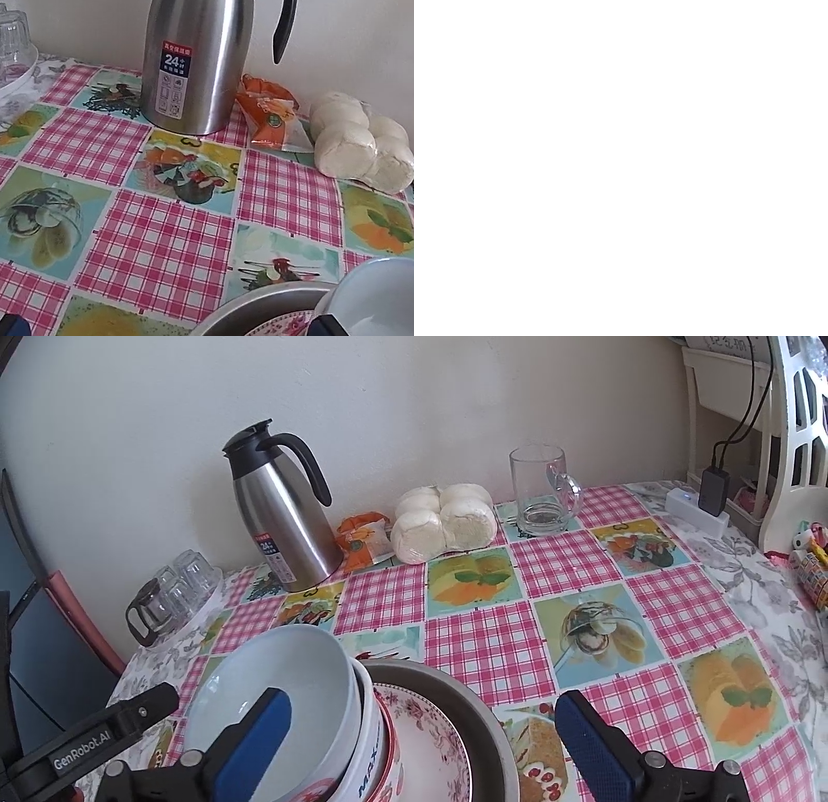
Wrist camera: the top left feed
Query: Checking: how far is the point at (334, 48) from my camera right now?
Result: about 52.2 cm
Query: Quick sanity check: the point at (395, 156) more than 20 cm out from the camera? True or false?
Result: true
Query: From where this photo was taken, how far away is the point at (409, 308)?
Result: about 15.9 cm
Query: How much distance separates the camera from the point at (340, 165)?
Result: about 43.7 cm
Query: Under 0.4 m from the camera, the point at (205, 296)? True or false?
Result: true
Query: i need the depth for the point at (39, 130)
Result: about 40.9 cm
